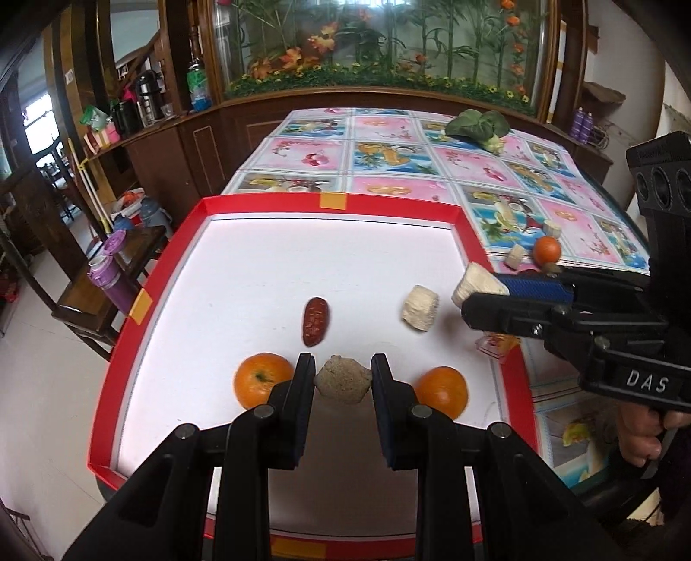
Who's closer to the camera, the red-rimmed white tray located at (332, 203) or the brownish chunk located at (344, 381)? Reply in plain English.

Comparing how far the red-rimmed white tray located at (332, 203) and the brownish chunk located at (344, 381) are from the camera, the nearer is the brownish chunk.

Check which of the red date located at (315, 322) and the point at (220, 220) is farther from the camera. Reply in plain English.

Of the pair the red date located at (315, 322) and the point at (220, 220), the one farther out is the point at (220, 220).

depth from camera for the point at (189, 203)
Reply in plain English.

The distance from the camera to the point at (189, 203) is 52.2 inches.

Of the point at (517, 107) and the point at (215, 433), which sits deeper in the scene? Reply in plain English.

Between the point at (215, 433) and the point at (517, 107), the one that lies farther from the camera is the point at (517, 107).

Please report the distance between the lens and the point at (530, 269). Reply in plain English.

The point at (530, 269) is at a depth of 8.7 inches.

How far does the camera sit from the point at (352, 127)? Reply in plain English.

The estimated depth of the point at (352, 127) from the camera is 18.7 inches.

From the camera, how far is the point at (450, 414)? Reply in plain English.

The point at (450, 414) is at a depth of 4.7 inches.

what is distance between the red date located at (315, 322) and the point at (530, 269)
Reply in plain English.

The distance from the red date located at (315, 322) to the point at (530, 269) is 8.6 inches.

